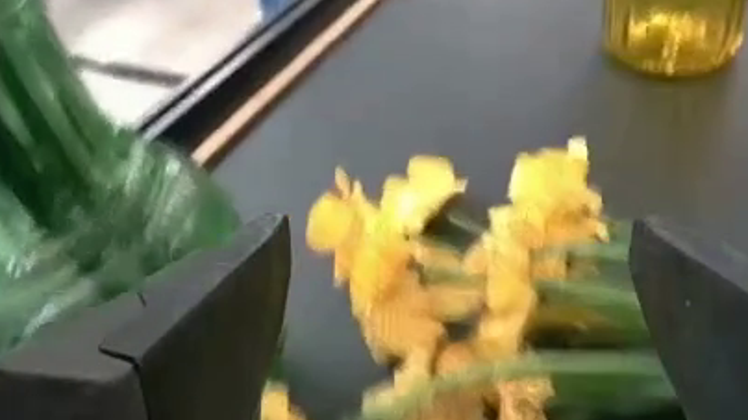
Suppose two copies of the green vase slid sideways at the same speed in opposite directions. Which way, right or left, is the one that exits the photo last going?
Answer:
Right.
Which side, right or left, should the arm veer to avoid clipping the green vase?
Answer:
Right.
